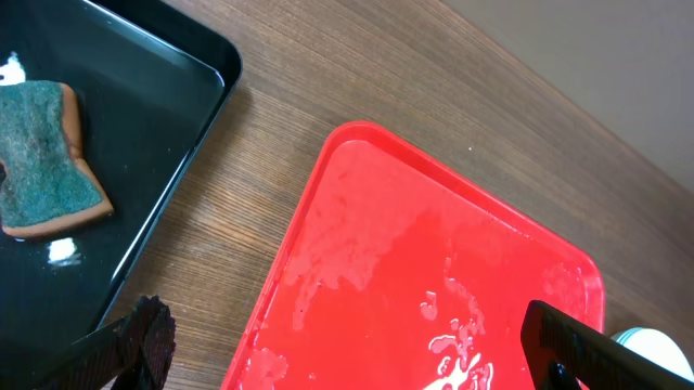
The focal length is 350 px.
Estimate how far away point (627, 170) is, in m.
0.550
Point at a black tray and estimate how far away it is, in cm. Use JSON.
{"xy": [148, 66], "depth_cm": 27.7}
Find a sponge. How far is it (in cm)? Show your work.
Pixel: (54, 198)
Opposite edges: (29, 81), (60, 230)
Apparent span = √((60 - 29)² + (230 - 81)²) = 152 px
Real span ≈ 9.4 cm
Depth = focal length · real span / apparent span = 350 · 9.4 / 152 = 21.6 cm
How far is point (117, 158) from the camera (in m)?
0.256
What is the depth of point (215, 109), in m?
0.290
